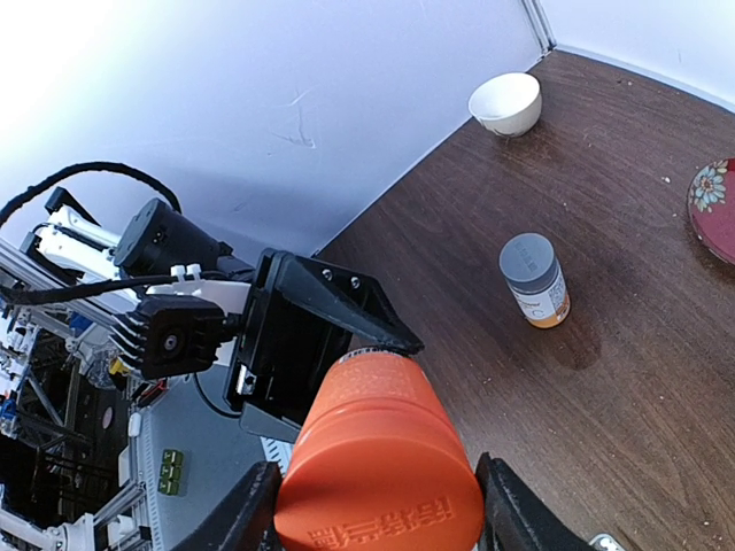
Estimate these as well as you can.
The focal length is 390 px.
from the fingertips to the orange bottle, what's the x, y, z offset in inches? axes are x right, y down, z forward. Answer: (0.0, -0.4, -0.6)
